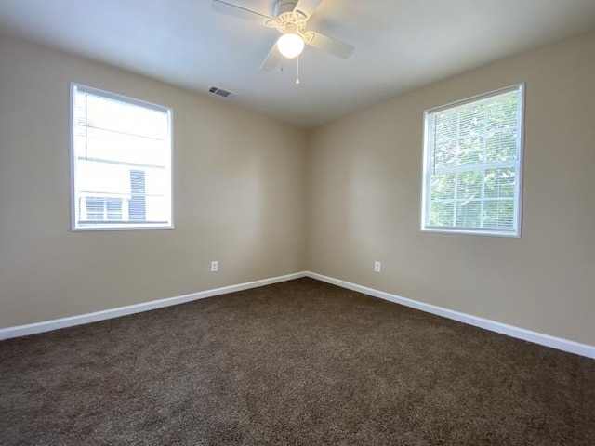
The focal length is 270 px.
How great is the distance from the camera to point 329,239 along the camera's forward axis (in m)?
4.20

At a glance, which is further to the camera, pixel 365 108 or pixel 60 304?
pixel 365 108

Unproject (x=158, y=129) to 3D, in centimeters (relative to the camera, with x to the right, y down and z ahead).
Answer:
(-158, -107, 307)

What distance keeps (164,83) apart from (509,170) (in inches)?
143

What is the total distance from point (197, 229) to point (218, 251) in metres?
0.41

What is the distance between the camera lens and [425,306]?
302cm

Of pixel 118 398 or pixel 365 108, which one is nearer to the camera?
pixel 118 398

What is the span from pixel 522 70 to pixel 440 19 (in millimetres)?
1009

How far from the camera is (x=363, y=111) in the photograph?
3631mm

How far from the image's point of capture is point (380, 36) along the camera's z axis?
7.09ft

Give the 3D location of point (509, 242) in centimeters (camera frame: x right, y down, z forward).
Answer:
(192, 17, 243)

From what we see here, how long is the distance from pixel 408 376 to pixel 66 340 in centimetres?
272

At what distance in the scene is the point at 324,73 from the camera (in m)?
2.73

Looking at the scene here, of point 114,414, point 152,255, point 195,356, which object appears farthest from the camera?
point 152,255

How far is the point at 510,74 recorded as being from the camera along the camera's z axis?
2.41 m

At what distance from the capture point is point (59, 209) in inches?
96.8

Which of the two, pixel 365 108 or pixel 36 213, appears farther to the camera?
pixel 365 108

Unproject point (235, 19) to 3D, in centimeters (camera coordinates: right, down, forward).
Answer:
(-46, -151, 200)

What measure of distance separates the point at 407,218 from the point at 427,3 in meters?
2.03

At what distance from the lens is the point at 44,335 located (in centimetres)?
233

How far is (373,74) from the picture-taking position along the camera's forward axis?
9.00ft

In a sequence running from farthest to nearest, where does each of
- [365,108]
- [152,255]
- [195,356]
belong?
[365,108] > [152,255] > [195,356]

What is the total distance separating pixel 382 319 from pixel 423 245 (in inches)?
37.5
